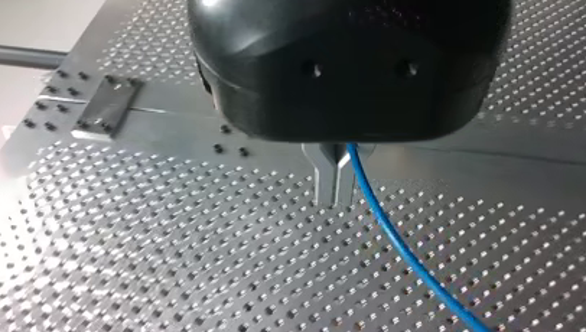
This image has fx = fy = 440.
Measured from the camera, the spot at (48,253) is 43.7 cm away.
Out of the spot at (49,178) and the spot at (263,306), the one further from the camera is the spot at (49,178).
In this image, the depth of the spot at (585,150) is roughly 48.6 cm.
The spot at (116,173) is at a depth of 49.3 cm.
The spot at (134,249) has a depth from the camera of 43.6 cm.
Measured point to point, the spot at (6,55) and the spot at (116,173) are 33.2 cm apart.
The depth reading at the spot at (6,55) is 66.3 cm.
